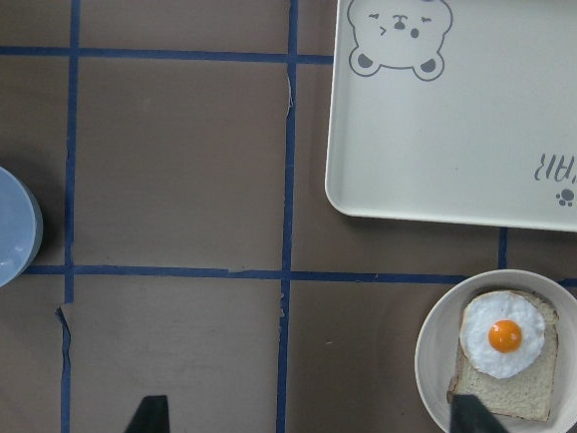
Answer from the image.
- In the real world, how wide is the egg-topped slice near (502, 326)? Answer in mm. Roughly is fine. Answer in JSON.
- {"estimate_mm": 92}
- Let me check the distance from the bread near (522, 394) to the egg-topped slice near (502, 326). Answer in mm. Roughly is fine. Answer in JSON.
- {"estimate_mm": 83}
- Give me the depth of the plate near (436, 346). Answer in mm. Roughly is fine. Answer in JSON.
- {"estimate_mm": 506}
